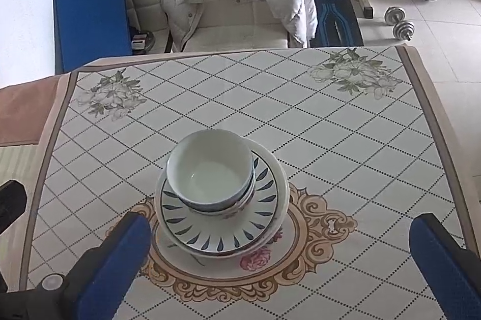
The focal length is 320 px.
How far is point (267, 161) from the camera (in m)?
0.47
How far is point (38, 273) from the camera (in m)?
0.39
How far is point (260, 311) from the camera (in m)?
0.38
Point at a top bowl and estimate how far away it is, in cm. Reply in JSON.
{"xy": [208, 169], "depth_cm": 43.6}
